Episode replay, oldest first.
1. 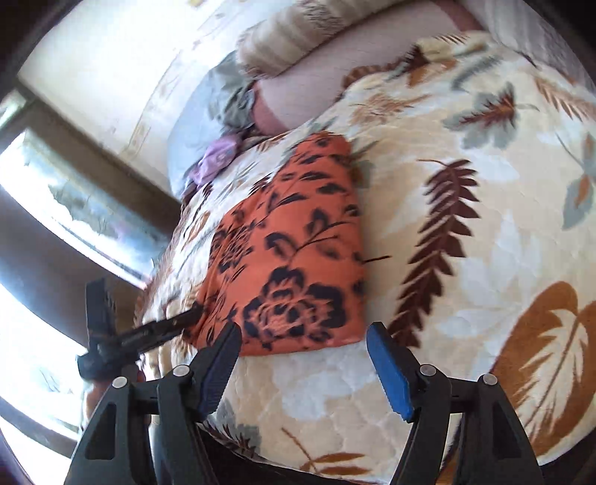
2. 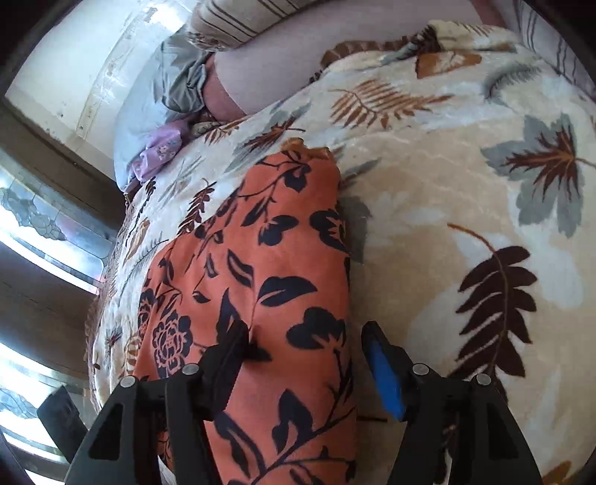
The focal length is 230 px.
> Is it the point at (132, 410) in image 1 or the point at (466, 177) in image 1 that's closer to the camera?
the point at (132, 410) in image 1
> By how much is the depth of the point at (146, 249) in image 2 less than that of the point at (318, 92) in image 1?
75 millimeters
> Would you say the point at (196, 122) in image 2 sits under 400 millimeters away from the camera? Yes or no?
no
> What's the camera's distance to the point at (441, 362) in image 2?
103 millimeters
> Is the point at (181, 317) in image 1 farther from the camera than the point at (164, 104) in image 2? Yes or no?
no
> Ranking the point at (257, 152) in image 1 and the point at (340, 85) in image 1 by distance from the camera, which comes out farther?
the point at (257, 152) in image 1
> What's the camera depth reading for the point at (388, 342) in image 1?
94 millimeters
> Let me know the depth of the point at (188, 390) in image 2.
62 millimeters
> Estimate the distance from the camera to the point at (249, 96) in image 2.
414 millimeters
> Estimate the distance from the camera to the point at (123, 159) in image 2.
600 millimeters
